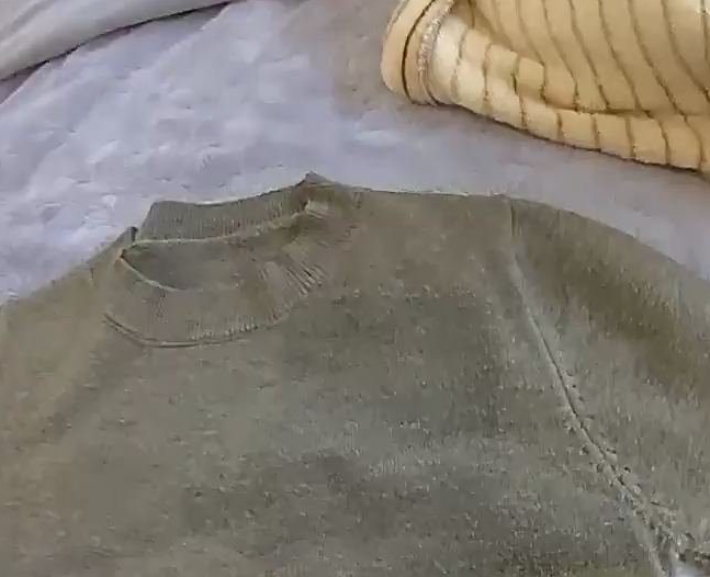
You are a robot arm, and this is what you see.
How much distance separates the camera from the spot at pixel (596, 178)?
13.1 in.

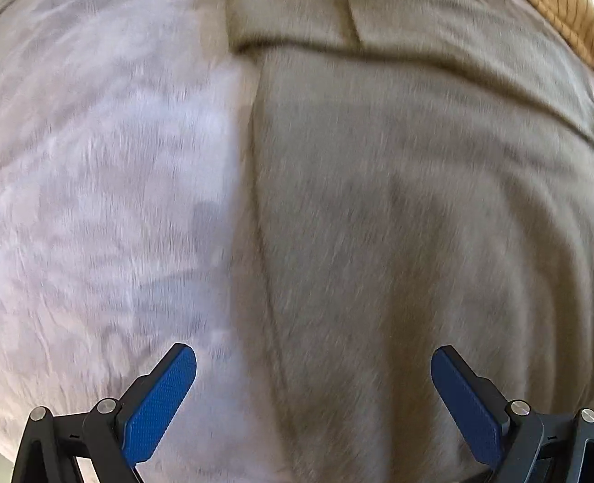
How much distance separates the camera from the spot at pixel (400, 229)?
5.7 in.

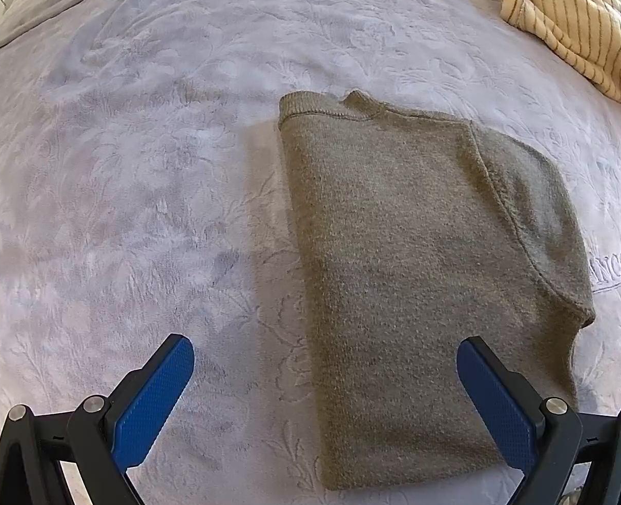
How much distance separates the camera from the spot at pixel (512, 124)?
9.4 in.

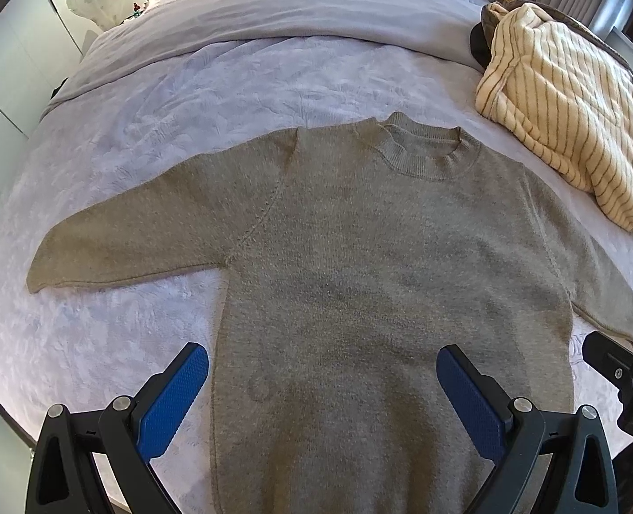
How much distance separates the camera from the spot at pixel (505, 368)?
8.7 in.

